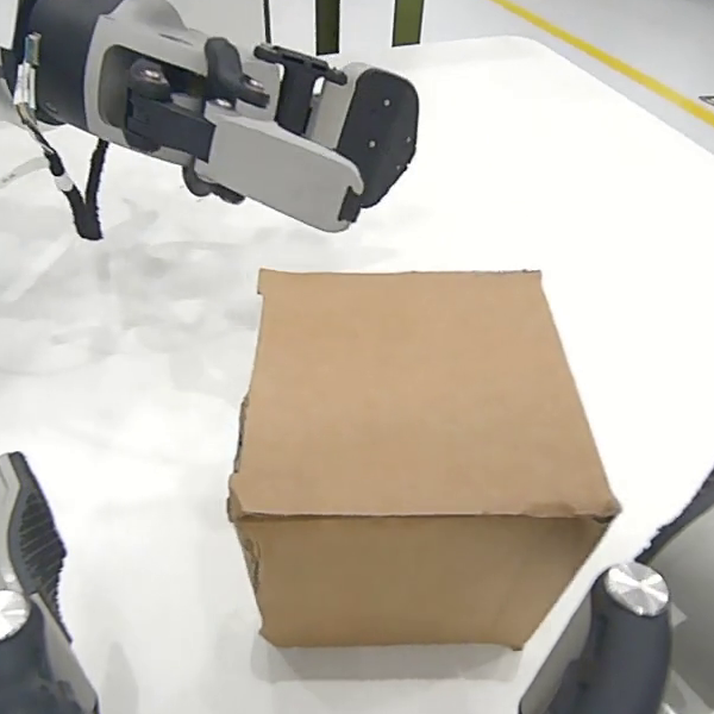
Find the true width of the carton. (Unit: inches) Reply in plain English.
It's about 3.1 inches across.
